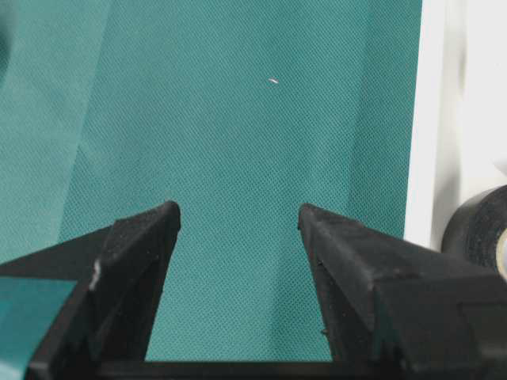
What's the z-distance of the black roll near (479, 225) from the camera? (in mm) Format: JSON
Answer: {"result_mm": 227}
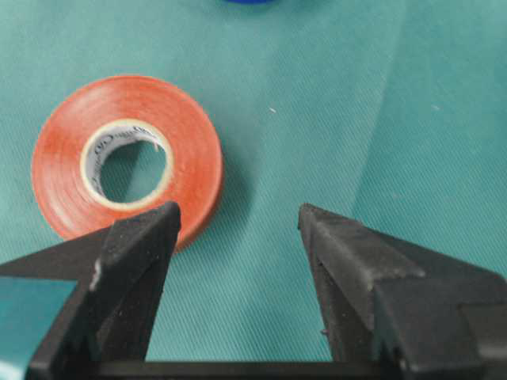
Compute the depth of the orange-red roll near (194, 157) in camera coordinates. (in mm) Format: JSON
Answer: {"result_mm": 198}
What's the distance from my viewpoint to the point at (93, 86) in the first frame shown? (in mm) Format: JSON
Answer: {"result_mm": 243}
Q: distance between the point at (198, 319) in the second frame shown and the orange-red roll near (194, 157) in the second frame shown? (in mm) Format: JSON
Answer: {"result_mm": 64}
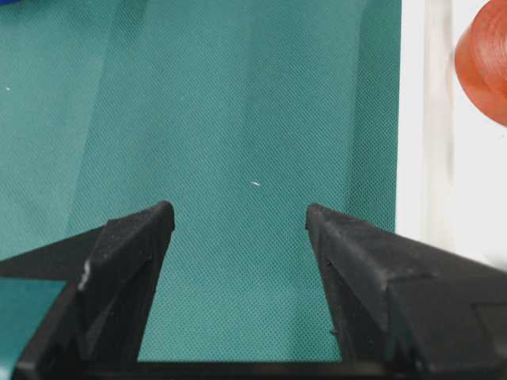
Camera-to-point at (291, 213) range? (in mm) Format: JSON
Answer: {"result_mm": 248}
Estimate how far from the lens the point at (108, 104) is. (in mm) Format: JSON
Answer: {"result_mm": 258}
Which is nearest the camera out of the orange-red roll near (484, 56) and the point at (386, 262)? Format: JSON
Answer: {"result": "point at (386, 262)"}
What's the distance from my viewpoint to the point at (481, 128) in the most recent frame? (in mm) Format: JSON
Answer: {"result_mm": 262}
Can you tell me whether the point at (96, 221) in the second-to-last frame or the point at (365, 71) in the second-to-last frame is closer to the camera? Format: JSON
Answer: {"result": "point at (96, 221) in the second-to-last frame"}
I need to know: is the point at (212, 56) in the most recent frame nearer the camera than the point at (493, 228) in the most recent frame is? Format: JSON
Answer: {"result": false}
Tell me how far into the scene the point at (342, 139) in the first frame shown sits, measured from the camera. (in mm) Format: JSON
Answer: {"result_mm": 253}
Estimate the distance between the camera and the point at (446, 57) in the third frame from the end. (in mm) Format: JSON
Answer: {"result_mm": 263}
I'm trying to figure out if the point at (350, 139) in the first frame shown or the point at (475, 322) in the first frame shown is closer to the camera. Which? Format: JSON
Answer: {"result": "point at (475, 322) in the first frame shown"}
